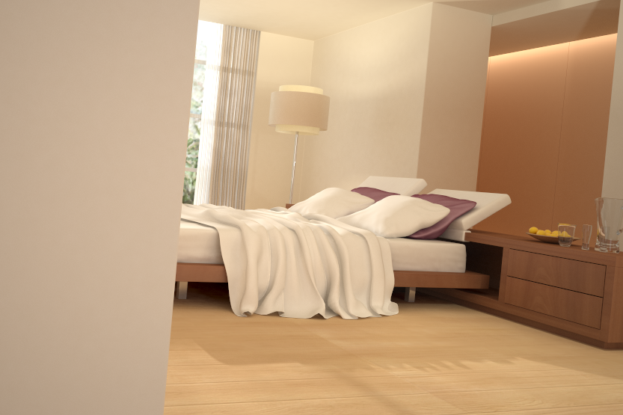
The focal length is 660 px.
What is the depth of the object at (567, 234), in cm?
422.2
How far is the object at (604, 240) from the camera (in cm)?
401.0
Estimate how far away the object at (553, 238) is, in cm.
447.4
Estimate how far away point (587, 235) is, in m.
4.050
